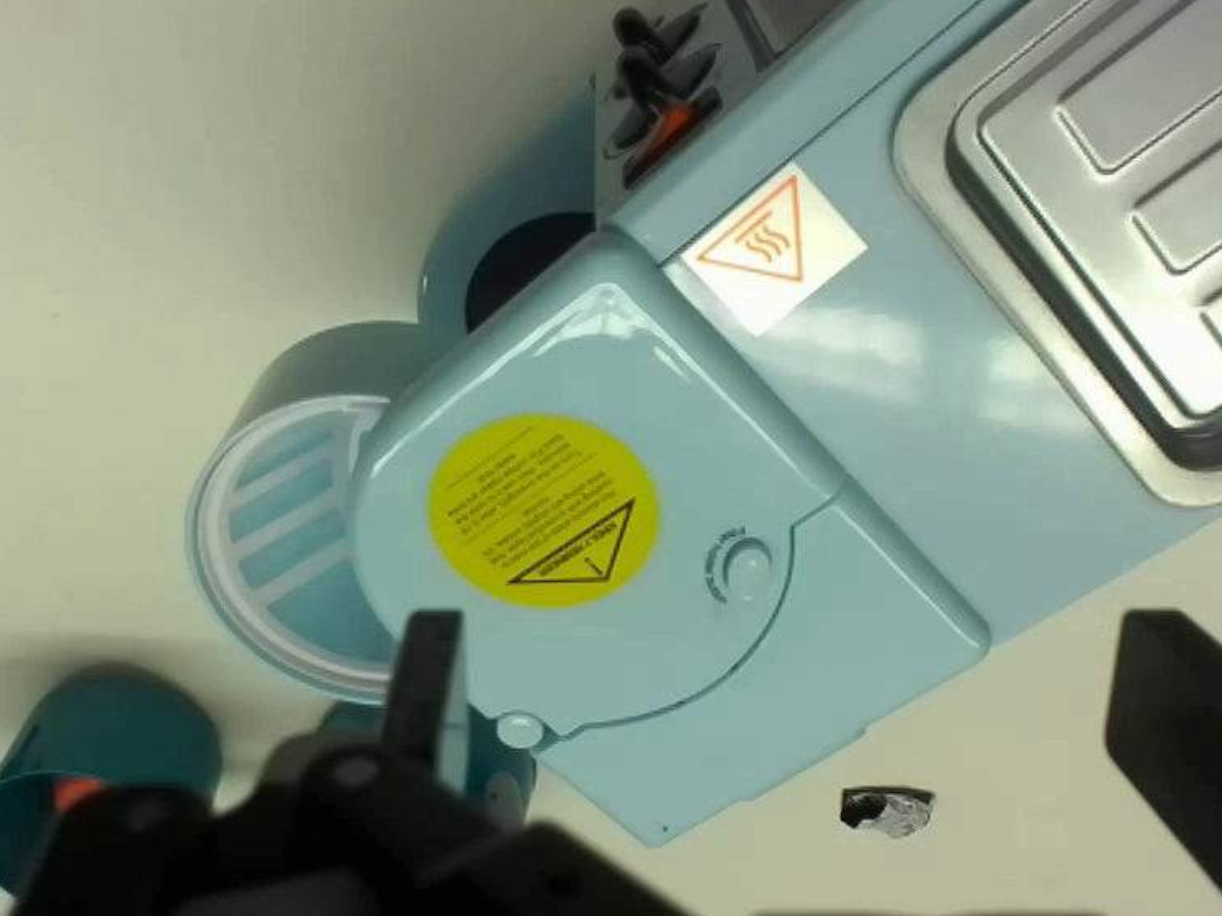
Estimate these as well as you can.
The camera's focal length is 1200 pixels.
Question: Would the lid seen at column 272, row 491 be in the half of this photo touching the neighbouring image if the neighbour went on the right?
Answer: no

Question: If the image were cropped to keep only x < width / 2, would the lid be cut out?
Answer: no

